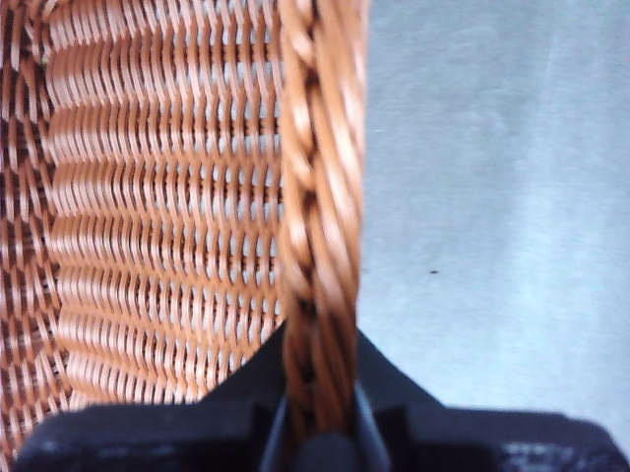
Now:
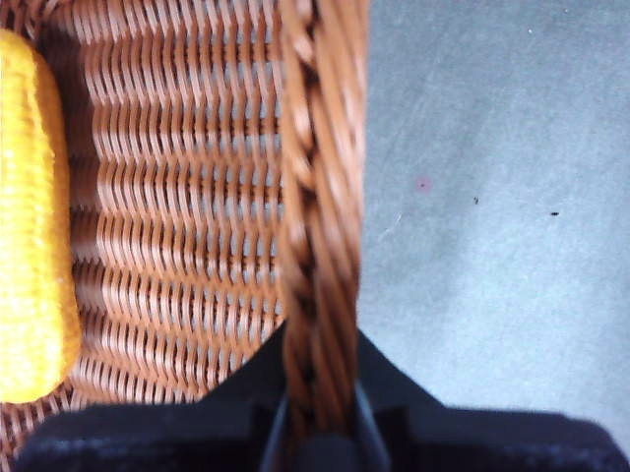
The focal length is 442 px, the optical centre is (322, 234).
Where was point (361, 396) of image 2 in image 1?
on the gripper
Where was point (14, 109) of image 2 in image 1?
out of view
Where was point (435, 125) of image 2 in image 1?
hidden
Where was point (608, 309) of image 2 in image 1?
[508, 351]
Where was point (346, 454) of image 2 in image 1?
on the gripper
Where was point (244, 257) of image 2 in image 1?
moved
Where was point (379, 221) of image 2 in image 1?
hidden
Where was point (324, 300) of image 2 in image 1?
moved
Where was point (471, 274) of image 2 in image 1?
[373, 335]
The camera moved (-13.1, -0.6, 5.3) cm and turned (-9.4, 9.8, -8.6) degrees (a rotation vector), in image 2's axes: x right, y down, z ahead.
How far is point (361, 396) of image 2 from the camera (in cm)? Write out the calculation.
Same point in image 1: it moves with the camera, so can't triangulate
Depth by eye ~ 8.3 cm
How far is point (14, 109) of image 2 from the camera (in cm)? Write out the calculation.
Same point in image 1: out of view, so can't triangulate
Depth by eye ~ 18.3 cm
